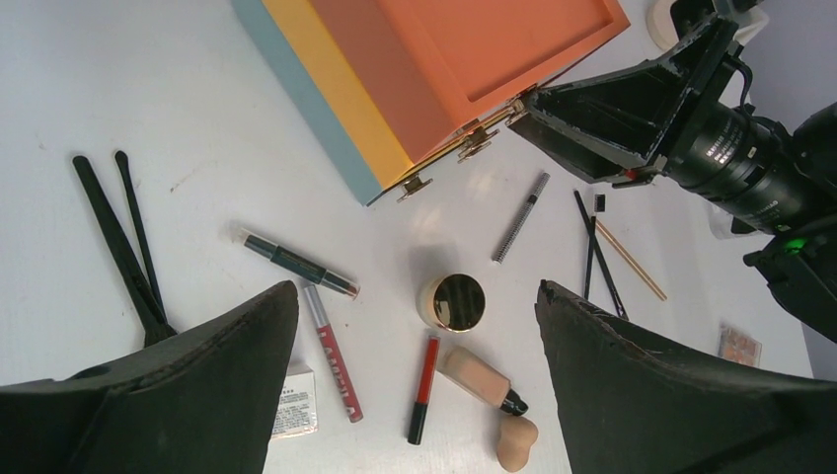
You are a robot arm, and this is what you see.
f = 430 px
The beige foundation bottle near (463, 367) lies at roughly 16.3 in from the camera.
Horizontally, the beige foundation bottle near (463, 367) is offset from the gripper to the right.
